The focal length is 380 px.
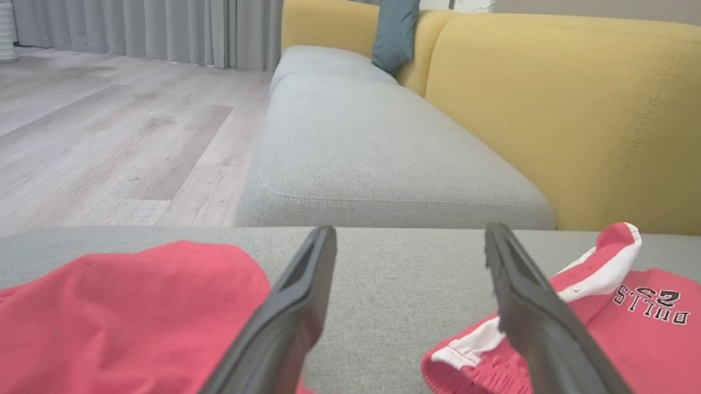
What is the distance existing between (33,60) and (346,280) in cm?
346.1

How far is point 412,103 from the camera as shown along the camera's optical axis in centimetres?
125.1

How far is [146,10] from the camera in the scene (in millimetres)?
3263

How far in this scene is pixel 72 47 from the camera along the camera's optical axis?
333.6cm

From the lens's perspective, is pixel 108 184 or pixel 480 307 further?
pixel 108 184

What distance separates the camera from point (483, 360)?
0.686 feet

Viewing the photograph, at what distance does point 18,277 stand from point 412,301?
322 millimetres

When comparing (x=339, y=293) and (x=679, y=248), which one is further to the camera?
(x=679, y=248)

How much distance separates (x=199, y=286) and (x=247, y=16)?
3.591 m

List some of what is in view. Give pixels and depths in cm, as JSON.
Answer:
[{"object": "yellow backrest", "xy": [594, 117], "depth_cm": 63.7}, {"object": "teal pillow", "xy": [398, 19], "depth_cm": 176.1}]

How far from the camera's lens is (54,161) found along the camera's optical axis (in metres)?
1.410

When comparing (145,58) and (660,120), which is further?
(145,58)

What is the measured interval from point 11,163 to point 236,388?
5.547ft

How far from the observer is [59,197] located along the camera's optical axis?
1.194m

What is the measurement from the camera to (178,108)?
7.052 ft

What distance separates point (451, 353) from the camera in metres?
0.213

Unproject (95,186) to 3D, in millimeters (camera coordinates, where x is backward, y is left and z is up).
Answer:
(-1275, 774, 31)

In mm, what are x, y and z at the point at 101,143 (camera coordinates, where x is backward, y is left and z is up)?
(-1600, 947, 205)
